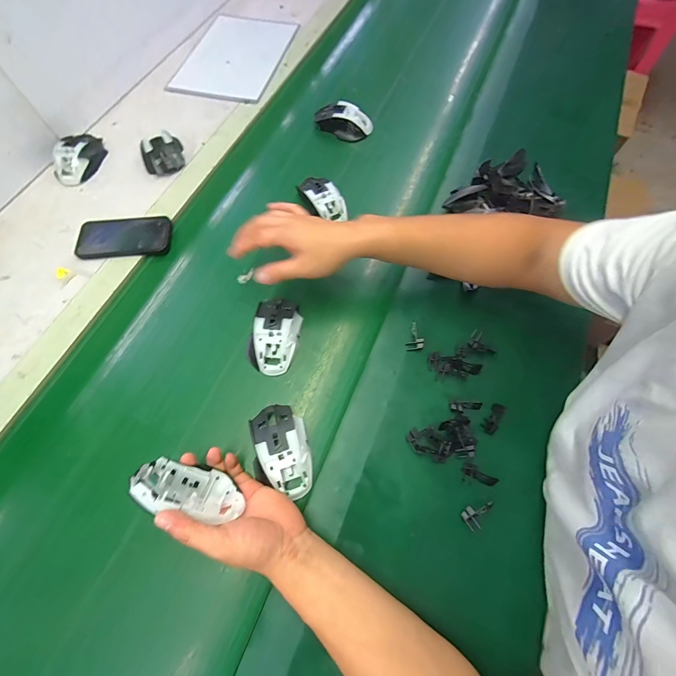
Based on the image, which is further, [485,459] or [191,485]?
[485,459]

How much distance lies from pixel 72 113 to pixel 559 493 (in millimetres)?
963

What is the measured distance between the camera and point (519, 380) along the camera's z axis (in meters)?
0.449

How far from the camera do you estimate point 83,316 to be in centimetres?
49.5

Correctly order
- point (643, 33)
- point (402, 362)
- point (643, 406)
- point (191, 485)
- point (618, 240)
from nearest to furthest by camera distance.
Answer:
point (643, 406) < point (618, 240) < point (191, 485) < point (402, 362) < point (643, 33)

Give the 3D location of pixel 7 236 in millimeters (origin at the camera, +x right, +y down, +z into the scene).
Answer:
(-549, -168, 541)

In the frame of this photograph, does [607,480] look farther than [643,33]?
No

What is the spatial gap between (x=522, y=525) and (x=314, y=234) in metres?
0.449

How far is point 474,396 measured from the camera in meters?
0.458

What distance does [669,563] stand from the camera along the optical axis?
204 mm

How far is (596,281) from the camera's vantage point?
1.013 ft

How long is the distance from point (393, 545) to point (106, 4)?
978 mm

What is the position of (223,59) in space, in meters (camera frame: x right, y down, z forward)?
(-0.256, -0.621, 0.726)

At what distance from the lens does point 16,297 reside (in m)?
0.499

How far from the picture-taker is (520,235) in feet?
1.291

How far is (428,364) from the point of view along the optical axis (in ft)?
1.553

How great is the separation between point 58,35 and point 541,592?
1070 millimetres

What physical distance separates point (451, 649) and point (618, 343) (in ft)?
1.121

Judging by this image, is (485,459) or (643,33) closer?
(485,459)

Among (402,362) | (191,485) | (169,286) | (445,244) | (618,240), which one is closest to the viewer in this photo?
(618,240)

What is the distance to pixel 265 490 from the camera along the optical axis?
391 millimetres

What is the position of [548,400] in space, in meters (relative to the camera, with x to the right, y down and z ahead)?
(0.281, 0.084, 0.433)

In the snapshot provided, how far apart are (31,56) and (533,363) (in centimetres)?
90.1
